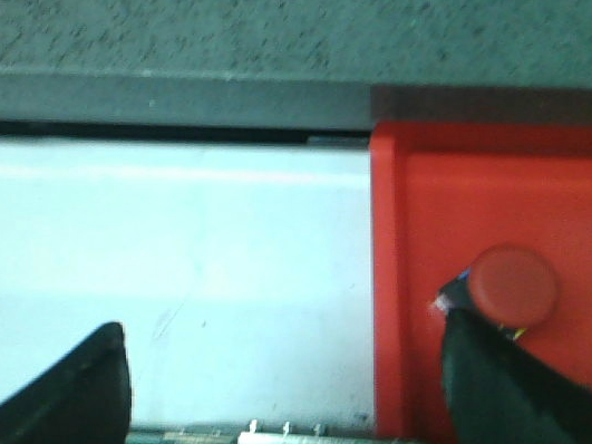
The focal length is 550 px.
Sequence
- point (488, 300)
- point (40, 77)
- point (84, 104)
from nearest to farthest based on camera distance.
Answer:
1. point (488, 300)
2. point (40, 77)
3. point (84, 104)

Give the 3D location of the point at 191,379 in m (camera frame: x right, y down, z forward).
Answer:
(-0.058, 0.088, 0.307)

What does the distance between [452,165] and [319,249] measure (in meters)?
0.10

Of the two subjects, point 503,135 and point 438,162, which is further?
point 438,162

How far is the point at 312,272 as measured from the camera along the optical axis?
326mm

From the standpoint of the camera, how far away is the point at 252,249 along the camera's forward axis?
1.087ft

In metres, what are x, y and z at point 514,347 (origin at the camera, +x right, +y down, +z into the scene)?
(0.037, 0.021, 0.094)

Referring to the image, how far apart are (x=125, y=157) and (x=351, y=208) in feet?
0.49

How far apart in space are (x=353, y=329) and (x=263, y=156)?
12.2 centimetres

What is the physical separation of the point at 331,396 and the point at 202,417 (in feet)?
0.23

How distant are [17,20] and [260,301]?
197mm

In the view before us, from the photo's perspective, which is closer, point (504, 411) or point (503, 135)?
point (504, 411)

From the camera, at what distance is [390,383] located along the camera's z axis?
27.3 centimetres

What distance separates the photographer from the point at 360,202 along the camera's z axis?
1.112ft

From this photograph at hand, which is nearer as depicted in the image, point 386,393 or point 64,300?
point 386,393

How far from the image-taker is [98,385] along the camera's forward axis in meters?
0.10

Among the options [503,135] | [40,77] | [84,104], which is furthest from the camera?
[503,135]

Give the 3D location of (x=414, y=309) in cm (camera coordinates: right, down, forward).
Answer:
(6.7, 4.9, 31.4)

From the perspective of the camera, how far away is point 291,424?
0.973ft

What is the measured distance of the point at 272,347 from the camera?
1.022ft

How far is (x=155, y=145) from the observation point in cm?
35.6

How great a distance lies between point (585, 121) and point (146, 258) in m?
0.25

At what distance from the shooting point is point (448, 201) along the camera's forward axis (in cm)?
33.5
